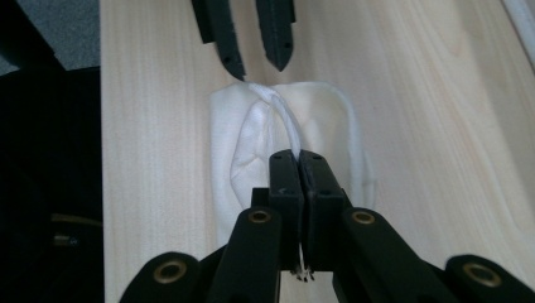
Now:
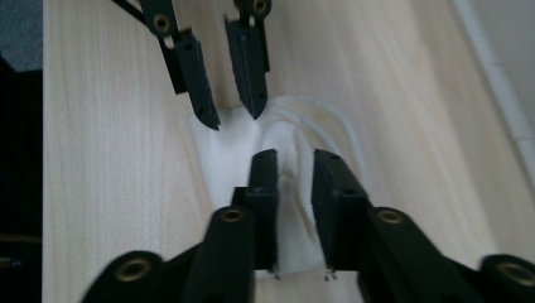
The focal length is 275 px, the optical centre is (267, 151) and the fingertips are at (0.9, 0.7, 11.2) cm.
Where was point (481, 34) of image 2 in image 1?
[532, 19]
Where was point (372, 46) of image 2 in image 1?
[410, 36]
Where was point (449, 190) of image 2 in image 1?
[491, 180]
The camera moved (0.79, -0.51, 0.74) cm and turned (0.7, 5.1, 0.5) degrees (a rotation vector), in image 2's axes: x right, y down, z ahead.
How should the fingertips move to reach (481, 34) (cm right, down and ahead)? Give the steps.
In image 1: (532, 19)
Lens distortion: small
With the camera's turn undone = (532, 19) rotated by (-0.7, -5.1, -0.5) degrees = (486, 31)
Disparity in x = 486 - 481 = 5 px, too small to triangulate
Depth by eye ≈ 19.0 cm
Right of the camera = (x - centre x) × depth / focal length = (481 - 267) × 19.0 / 275 = 14.8 cm
Down from the camera = (y - centre y) × depth / focal length = (34 - 151) × 19.0 / 275 = -8.1 cm
From the fingertips = (right, down, depth) - fingertips = (14.8, -8.1, 19.0) - (0.9, 0.7, 11.2) = (13.9, -8.8, 7.8) cm
Would closing now pinch that exact spot? no
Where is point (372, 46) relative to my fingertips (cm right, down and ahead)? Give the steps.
In image 1: (410, 36)
Lens distortion: small
With the camera's turn undone = (410, 36) rotated by (-0.7, -5.1, -0.5) degrees = (379, 43)
Disparity in x = 379 - 372 = 7 px, too small to triangulate
Depth by eye ≈ 19.0 cm
Right of the camera ≈ 7.4 cm
Down from the camera ≈ -7.3 cm
From the fingertips = (right, down, depth) - fingertips = (7.4, -7.3, 19.0) - (0.9, 0.7, 11.2) = (6.5, -8.0, 7.8) cm
Would closing now pinch that exact spot? no
